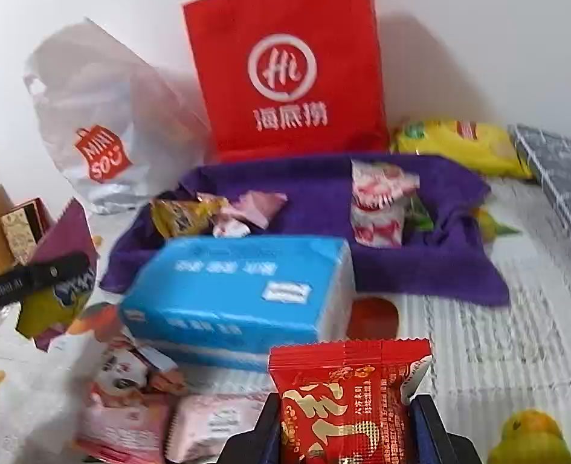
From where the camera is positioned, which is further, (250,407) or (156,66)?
(156,66)

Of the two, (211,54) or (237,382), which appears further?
(211,54)

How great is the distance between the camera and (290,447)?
0.284 ft

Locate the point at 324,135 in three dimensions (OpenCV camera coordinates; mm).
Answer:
(44, -121, 449)

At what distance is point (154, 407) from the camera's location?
0.658 feet

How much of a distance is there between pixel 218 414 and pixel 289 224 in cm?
23.0

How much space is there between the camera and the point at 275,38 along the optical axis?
1.309 feet

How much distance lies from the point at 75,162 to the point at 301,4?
40.2 centimetres

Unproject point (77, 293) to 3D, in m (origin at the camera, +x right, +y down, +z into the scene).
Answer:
(-0.160, 0.037, 0.250)

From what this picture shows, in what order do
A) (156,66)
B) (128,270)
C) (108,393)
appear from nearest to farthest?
(108,393) → (128,270) → (156,66)

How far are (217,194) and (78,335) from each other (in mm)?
256

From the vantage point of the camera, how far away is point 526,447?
14.5 centimetres

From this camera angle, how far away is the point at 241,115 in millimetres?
470

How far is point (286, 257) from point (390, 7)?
430 mm

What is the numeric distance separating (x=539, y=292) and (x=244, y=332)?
0.224 m

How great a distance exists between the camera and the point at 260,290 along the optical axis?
219mm

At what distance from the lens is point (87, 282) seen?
25.9cm

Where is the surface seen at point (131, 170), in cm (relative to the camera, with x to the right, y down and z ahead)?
(-22.3, -9.6, 50.2)

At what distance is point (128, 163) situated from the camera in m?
0.495

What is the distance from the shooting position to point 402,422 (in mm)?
86

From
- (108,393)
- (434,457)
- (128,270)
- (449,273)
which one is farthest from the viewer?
(128,270)

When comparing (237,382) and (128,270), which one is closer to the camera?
(237,382)

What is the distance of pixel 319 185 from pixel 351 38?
183 millimetres
